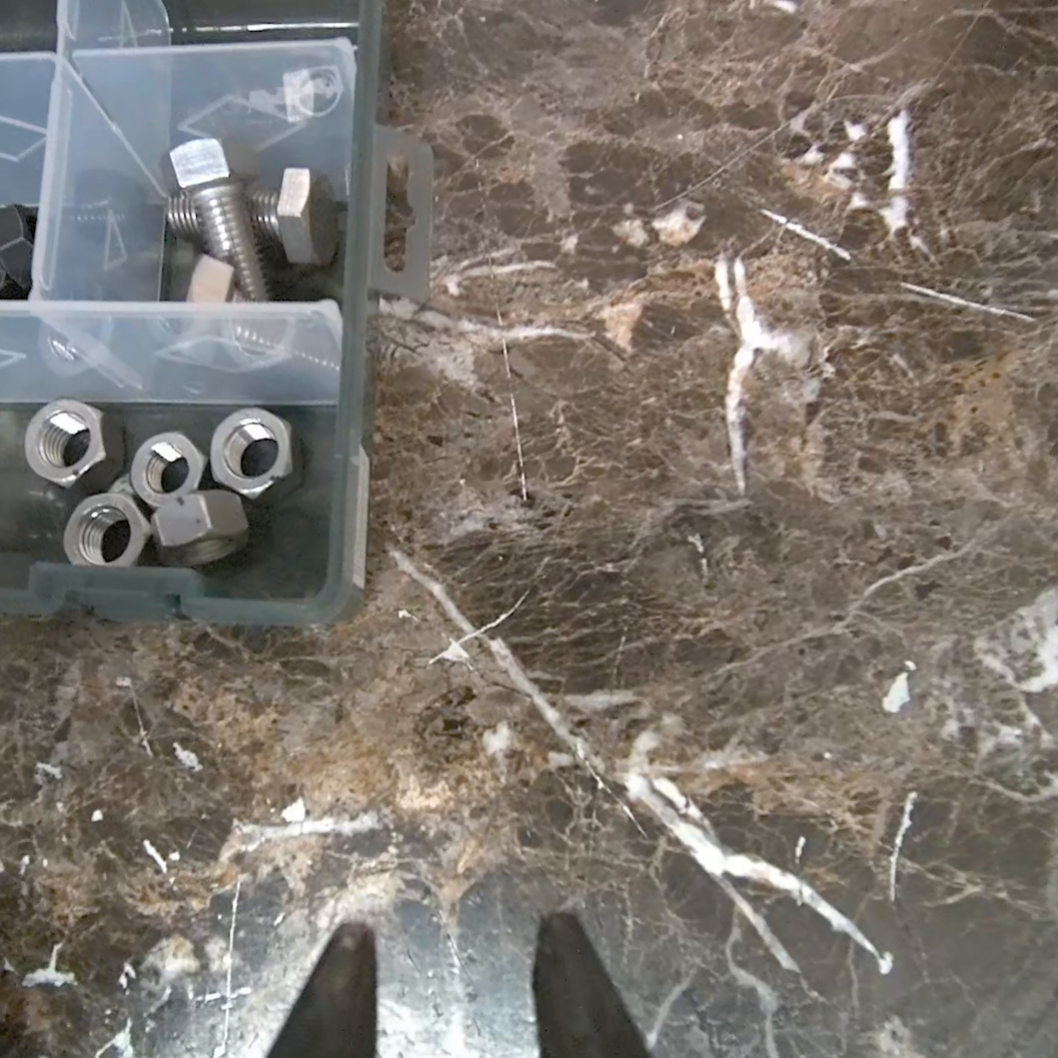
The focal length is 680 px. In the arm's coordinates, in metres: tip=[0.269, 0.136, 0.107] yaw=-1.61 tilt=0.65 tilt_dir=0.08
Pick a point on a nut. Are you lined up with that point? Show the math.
Nut: at (201, 529)
Where the gripper would land if lowered vertically: (484, 827)
Error right in the image ≈ -0.073 m
Error up in the image ≈ 0.075 m
Image right, in the arm's axes = (cos(yaw), sin(yaw)) = (cos(-1.61), sin(-1.61)) = (-0.039, -0.999)
Image up, in the arm's axes = (-sin(yaw), cos(yaw)) = (0.999, -0.039)
Move = error right × image right + error up × image up = -0.073 × (-0.039, -0.999) + 0.075 × (0.999, -0.039) = (0.078, 0.070) m
New position = tip + move = (0.269, 0.136) + (0.078, 0.070) = (0.347, 0.206) m
Length of the move = √(0.078² + 0.070²) = 0.105 m
Lined up (within 0.02 m)? 0.105 ≥ 0.02, so no
